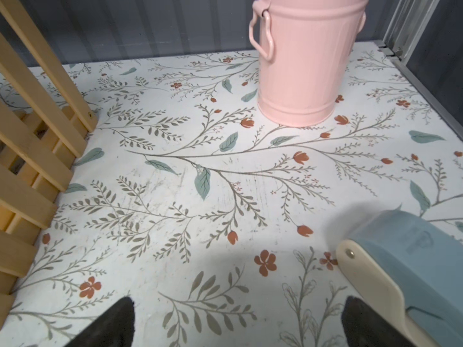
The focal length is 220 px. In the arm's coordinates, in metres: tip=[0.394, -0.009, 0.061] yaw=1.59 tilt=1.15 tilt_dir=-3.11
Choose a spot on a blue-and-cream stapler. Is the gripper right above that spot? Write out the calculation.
Blue-and-cream stapler: at (462, 291)
Where the gripper would land: (247, 331)
Gap right in the picture ≈ 0.102 m
Gap up in the picture ≈ 0.009 m
Picture right, in the arm's axes = (cos(yaw), sin(yaw)) = (cos(1.59), sin(1.59)) = (-0.019, 1.000)
Picture up, in the arm's axes = (-sin(yaw), cos(yaw)) = (-1.000, -0.019)
Move = gap right × picture right + gap up × picture up = 0.102 × (-0.019, 1.000) + 0.009 × (-1.000, -0.019) = (-0.011, 0.102) m
New position = tip + move = (0.394, -0.009) + (-0.011, 0.102) = (0.383, 0.093) m
Distance to move = √((-0.011)² + 0.102²) = 0.103 m
Lined up (within 0.02 m)? 0.103 ≥ 0.02, so no
